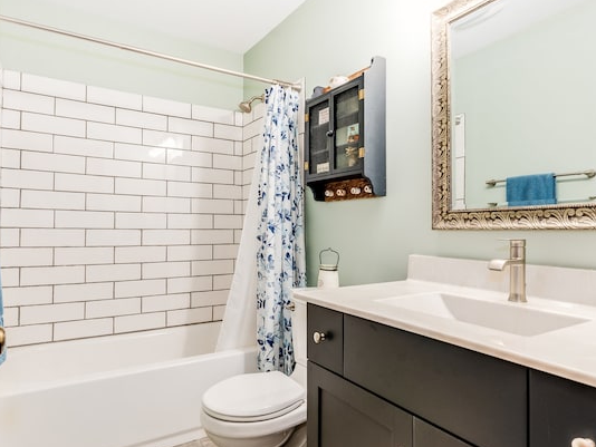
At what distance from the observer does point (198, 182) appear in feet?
8.99

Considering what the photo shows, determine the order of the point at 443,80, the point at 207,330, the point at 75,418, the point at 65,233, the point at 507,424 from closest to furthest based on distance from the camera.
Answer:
the point at 507,424
the point at 443,80
the point at 75,418
the point at 65,233
the point at 207,330

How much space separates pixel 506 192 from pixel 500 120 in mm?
243

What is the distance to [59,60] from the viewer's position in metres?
2.34

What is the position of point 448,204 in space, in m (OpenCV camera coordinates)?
(0.56, -0.07, 1.45)

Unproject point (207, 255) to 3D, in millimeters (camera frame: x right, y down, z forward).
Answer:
(-648, 231, 2780)

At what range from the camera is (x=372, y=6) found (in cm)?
182

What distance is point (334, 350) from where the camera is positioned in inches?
44.2

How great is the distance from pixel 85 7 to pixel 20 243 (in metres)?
1.46

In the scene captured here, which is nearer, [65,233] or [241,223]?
[65,233]

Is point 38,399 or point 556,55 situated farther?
point 38,399

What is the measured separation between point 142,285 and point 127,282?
92 mm

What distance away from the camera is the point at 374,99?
169cm

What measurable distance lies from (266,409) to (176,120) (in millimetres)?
1993

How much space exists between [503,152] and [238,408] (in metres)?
1.30

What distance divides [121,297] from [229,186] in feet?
3.43

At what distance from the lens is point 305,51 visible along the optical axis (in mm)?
2290

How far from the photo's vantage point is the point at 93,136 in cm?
240

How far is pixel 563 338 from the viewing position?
75cm

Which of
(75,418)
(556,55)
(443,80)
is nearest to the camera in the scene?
(556,55)

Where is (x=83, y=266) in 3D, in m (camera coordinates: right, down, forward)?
(-1.30, 0.26, 2.37)

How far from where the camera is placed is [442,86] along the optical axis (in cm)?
147

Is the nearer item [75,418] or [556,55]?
[556,55]
